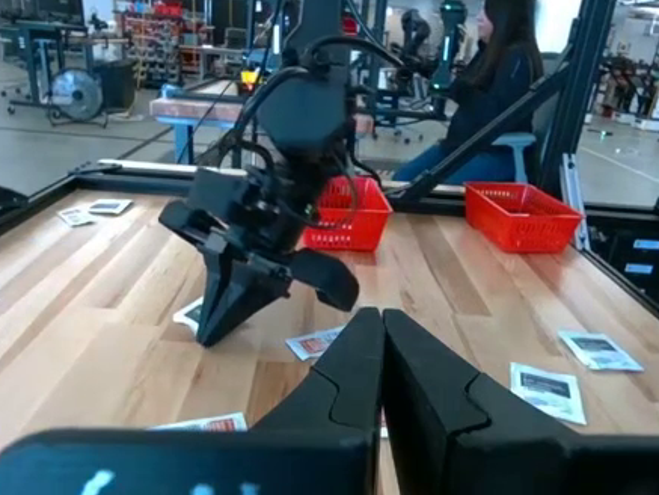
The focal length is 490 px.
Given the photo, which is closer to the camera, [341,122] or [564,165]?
[341,122]

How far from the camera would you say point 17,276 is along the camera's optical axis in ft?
1.635

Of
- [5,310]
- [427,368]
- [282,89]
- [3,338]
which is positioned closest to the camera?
[427,368]

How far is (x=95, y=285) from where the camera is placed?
19.38 inches

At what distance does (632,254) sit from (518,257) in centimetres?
28.3

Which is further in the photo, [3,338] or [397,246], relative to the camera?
[397,246]

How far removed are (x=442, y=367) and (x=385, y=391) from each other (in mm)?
16

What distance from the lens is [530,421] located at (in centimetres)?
5.9

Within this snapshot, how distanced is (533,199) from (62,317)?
0.633 m

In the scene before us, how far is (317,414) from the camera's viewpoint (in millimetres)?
61

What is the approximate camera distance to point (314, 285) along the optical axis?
370mm

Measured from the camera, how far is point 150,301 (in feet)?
1.544

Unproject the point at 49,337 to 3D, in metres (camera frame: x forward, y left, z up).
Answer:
(0.406, 0.232, -0.074)

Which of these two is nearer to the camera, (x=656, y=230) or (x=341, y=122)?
(x=341, y=122)

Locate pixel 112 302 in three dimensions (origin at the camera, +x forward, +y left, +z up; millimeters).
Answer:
(464, 204, -52)

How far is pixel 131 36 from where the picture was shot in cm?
402.7

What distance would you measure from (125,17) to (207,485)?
4.660 m

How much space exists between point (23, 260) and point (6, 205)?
0.140 metres

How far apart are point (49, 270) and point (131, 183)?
29.1 cm

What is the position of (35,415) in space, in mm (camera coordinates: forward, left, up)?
(325, 195, -112)

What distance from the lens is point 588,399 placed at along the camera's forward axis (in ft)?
1.220

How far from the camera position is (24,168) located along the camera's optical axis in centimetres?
320.8

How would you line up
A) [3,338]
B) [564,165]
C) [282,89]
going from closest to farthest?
[282,89]
[3,338]
[564,165]
